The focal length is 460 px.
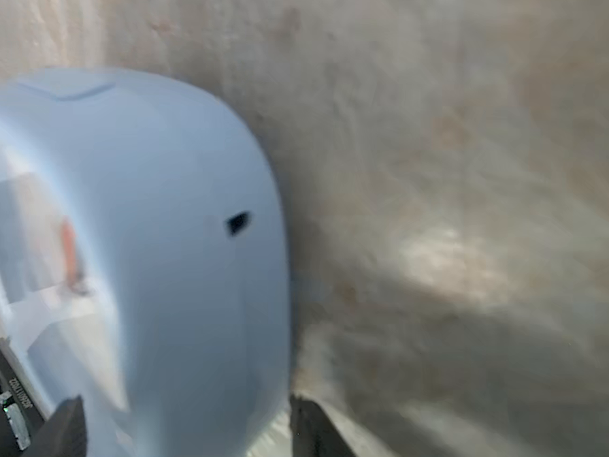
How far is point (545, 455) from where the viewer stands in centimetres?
8.5

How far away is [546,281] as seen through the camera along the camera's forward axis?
0.248 feet

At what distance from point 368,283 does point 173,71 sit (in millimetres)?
68

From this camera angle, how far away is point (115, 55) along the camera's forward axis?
127mm

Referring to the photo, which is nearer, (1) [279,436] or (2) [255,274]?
(2) [255,274]

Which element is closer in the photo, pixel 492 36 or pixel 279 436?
pixel 492 36

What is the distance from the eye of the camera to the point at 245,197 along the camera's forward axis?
0.09 meters

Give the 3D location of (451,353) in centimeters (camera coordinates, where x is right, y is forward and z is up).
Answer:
(2.3, 8.9, -1.9)

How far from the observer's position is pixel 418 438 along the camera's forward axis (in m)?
0.10

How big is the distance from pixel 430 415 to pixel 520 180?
0.150ft

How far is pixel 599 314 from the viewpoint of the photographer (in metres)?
0.07

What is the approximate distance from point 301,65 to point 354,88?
0.01m

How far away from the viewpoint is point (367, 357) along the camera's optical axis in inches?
4.01

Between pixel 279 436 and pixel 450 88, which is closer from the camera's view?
pixel 450 88

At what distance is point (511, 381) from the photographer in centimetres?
8.4

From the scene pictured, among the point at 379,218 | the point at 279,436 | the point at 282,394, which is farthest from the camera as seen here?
the point at 279,436

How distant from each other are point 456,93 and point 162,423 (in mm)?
70

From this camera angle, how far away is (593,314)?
74mm

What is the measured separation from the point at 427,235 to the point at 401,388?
0.102 ft

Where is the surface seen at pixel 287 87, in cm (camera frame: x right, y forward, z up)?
(-0.4, 9.2, 2.7)

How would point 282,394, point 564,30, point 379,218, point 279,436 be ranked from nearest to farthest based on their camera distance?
point 564,30 → point 379,218 → point 282,394 → point 279,436

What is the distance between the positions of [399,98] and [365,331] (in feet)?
0.15

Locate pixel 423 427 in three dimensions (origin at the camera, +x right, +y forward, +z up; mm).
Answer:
(20, 98, -34)
